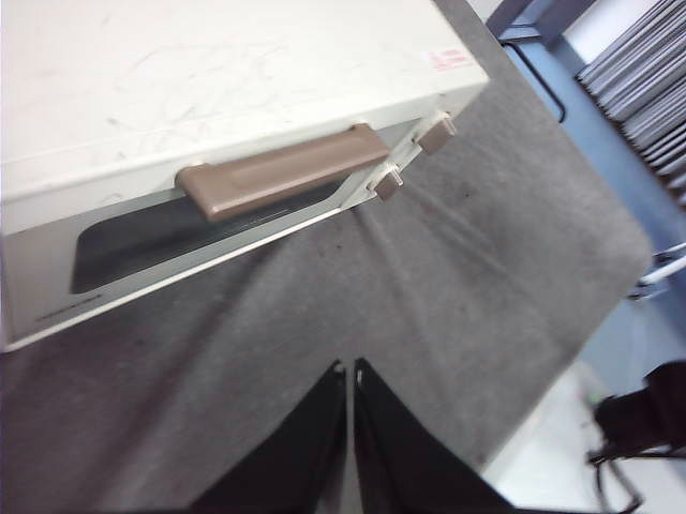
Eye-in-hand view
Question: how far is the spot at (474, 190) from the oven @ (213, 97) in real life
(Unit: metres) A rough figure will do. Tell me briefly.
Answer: From the oven @ (213, 97) to the spot at (474, 190) it is 0.50m.

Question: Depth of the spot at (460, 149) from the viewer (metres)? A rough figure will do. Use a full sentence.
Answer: As far as I can tell, the spot at (460, 149) is 0.71m from the camera.

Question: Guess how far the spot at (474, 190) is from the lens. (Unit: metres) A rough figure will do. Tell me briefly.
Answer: The camera depth at the spot at (474, 190) is 0.68m.

